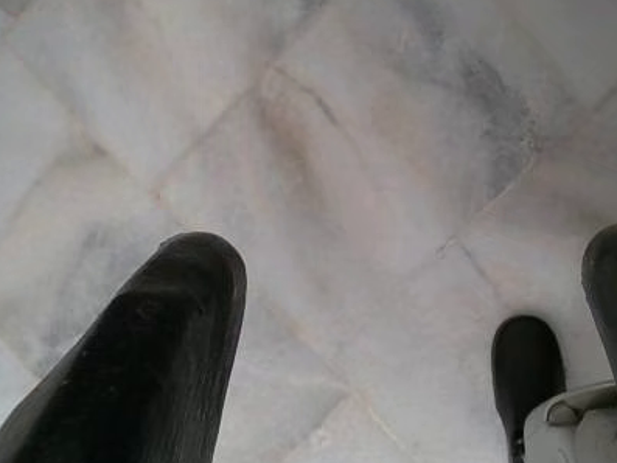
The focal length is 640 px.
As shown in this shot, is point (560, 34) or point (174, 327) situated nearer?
point (174, 327)

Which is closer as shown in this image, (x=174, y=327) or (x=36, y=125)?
(x=174, y=327)

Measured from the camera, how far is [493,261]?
0.636m

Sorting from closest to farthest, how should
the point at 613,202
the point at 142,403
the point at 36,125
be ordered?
the point at 142,403
the point at 613,202
the point at 36,125

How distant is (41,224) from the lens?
0.765m

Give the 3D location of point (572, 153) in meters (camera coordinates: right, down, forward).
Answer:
(0.274, -0.081, 0.628)

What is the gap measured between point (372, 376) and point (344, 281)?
10.4cm

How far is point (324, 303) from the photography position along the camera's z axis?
26.60 inches

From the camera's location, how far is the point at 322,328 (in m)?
0.675

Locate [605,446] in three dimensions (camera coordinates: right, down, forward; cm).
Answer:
(12.4, 9.0, 25.1)

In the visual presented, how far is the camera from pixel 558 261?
0.621 metres

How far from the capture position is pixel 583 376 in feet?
2.000

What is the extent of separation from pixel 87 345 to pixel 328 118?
0.631 m

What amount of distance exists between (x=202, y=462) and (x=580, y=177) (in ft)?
2.040

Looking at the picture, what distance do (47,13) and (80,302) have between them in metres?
0.344

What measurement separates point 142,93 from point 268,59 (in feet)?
0.498

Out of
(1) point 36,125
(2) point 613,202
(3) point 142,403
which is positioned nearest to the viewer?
(3) point 142,403

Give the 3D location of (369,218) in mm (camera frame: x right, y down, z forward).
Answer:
(66, -14, 669)

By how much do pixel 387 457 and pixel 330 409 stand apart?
7.8 centimetres

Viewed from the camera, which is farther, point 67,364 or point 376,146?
point 376,146

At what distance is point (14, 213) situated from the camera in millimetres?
775

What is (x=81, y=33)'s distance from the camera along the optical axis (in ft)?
2.512

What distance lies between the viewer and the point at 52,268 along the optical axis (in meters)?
0.760
